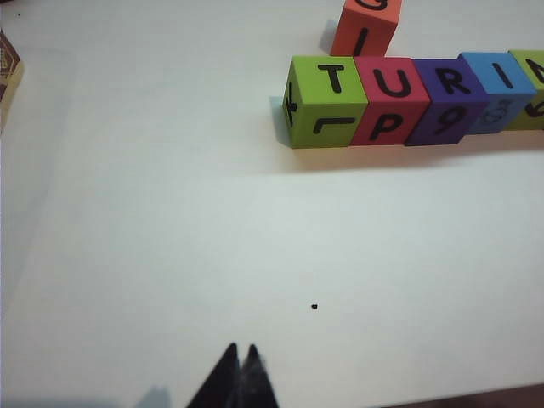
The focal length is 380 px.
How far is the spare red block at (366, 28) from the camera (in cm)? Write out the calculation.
Real size ≈ 5.2 cm
Edges: (337, 28), (396, 28)
Size in the image = 396 − 337 = 59 px
Distance from the camera = focal length × real size ÷ size in the image = 380 × 5.2 ÷ 59 = 33.5 cm
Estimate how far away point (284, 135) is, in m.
0.322
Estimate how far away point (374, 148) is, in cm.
32.9
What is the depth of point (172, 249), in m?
0.256
